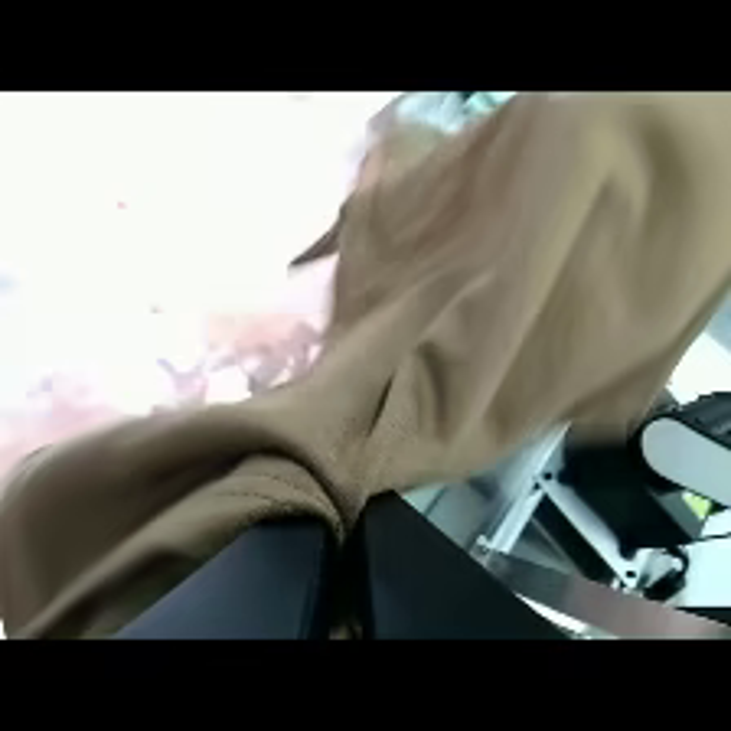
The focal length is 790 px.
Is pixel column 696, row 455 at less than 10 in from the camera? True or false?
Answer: False.
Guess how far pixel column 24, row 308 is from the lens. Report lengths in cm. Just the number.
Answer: 56.1
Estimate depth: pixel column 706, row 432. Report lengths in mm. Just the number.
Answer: 615
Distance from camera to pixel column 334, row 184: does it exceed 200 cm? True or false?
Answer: False.
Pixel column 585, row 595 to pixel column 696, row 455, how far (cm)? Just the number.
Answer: 17.4
